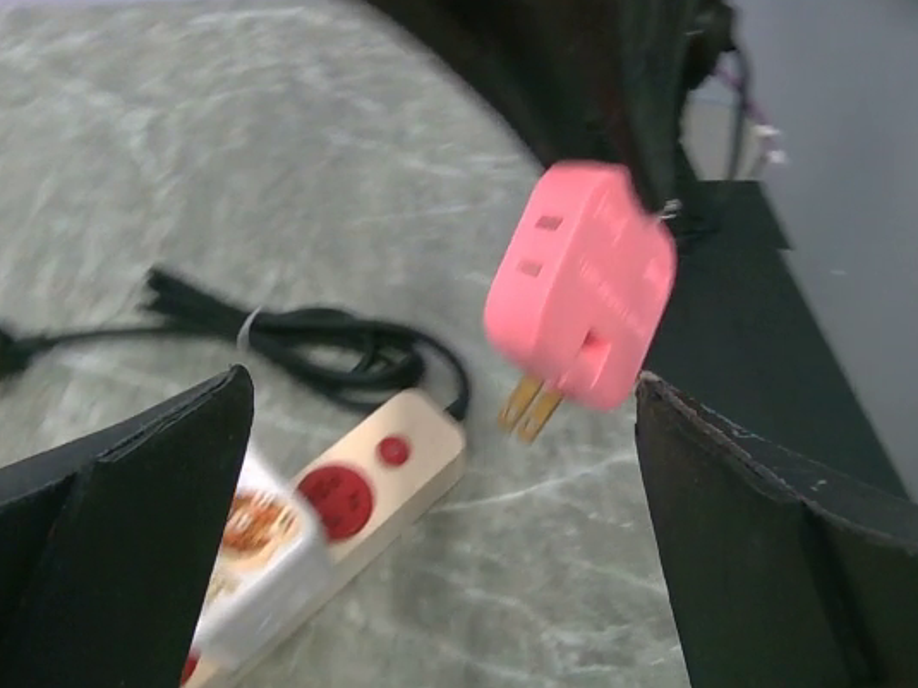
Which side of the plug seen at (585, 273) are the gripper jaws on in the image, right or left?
Left.

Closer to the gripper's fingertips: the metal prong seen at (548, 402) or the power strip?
The metal prong.

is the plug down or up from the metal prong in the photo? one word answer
Up.

